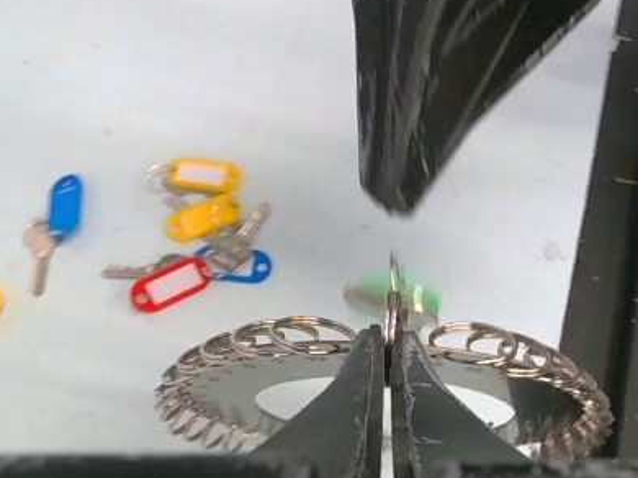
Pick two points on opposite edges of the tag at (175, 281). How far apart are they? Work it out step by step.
Actual size ≈ 4.8 cm
Endpoints: (133, 303), (207, 266)
Size in the image = √((207 - 133)² + (303 - 266)²) = 83 px
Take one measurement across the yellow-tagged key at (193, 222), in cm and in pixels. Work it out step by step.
Actual size ≈ 4.8 cm
Endpoints: (167, 232), (239, 205)
Size in the image = √((239 - 167)² + (232 - 205)²) = 77 px
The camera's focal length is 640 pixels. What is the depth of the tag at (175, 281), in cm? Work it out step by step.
Depth = focal length · actual size / size in the image = 640 · 4.8 / 83 = 37.0 cm
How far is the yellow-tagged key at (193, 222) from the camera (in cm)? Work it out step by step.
Depth = focal length · actual size / size in the image = 640 · 4.8 / 77 = 39.9 cm
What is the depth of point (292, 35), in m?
0.48
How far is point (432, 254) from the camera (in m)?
0.41
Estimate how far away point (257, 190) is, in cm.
41.9
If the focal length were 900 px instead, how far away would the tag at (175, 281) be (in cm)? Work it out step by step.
Depth = focal length · actual size / size in the image = 900 · 4.8 / 83 = 52.0 cm
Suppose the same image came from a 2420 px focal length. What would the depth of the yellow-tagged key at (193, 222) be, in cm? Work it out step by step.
Depth = focal length · actual size / size in the image = 2420 · 4.8 / 77 = 150.9 cm
